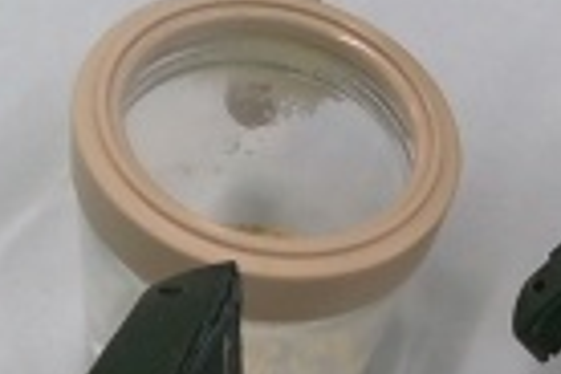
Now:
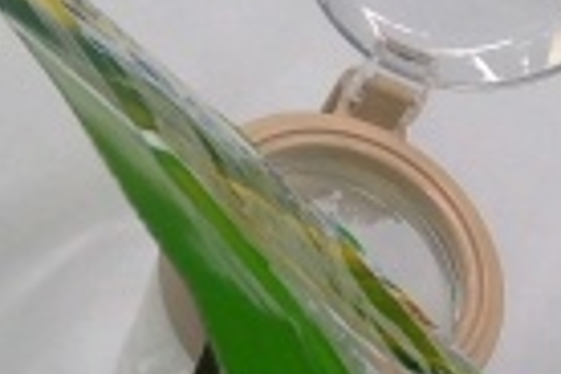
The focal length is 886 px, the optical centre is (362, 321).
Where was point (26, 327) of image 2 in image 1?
out of view
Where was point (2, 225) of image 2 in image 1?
out of view
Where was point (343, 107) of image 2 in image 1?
out of view
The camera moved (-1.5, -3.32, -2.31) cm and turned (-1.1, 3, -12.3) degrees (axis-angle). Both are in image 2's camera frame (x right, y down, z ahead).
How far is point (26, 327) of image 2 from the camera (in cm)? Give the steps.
Same point in image 1: out of view, so can't triangulate
Depth by eye ≈ 26.4 cm
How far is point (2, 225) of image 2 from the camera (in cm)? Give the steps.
Same point in image 1: out of view, so can't triangulate
Depth by eye ≈ 27.5 cm
